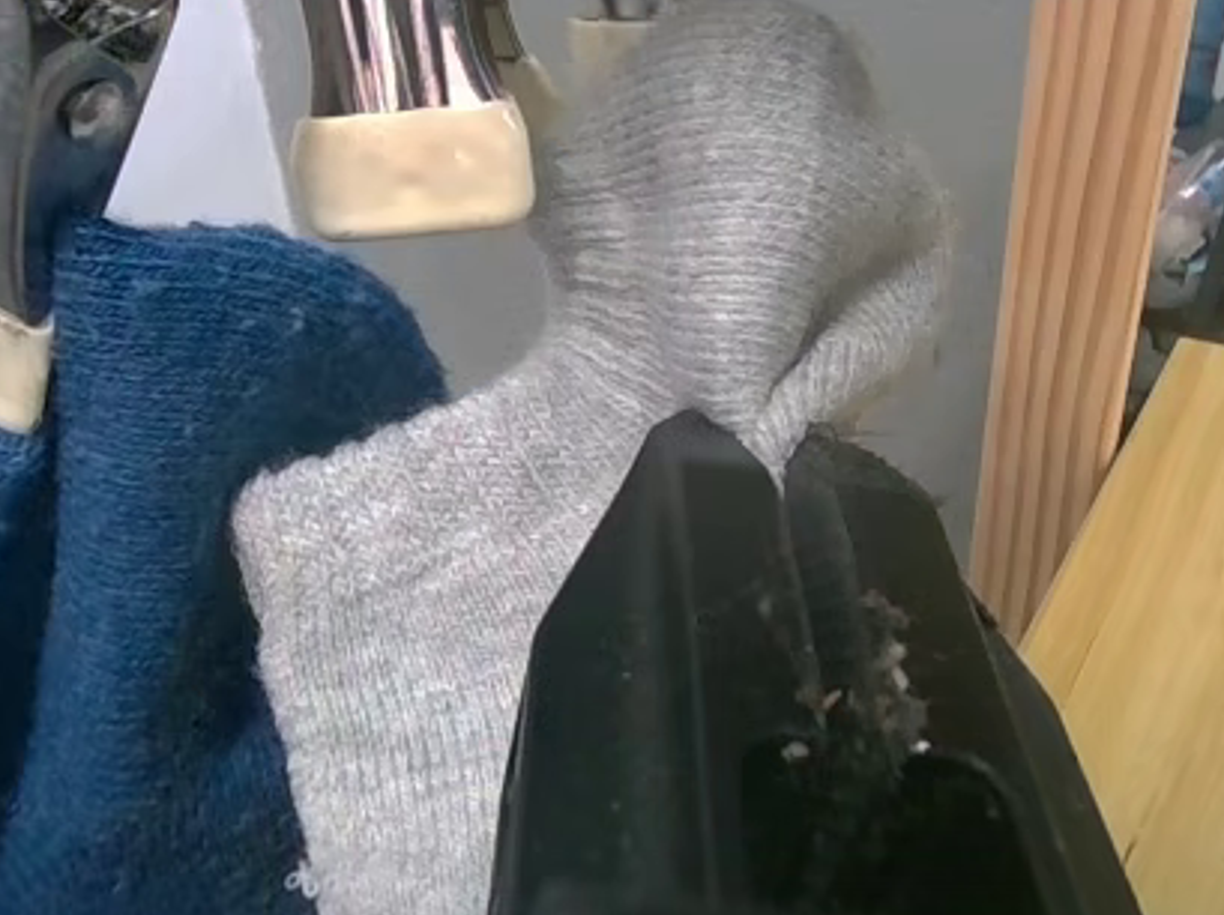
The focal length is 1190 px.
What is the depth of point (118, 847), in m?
0.103
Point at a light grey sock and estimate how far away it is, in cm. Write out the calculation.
Location: (677, 282)
Opposite edges: (309, 853), (836, 29)
Size in pixels = sqrt((836 - 309)^2 + (853 - 29)^2) = 978 px
True size: about 8.2 cm
Distance from the camera = focal length * true size / size in pixels = 1190 * 8.2 / 978 = 10.0 cm
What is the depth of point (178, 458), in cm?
9.7
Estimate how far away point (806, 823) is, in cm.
6.2
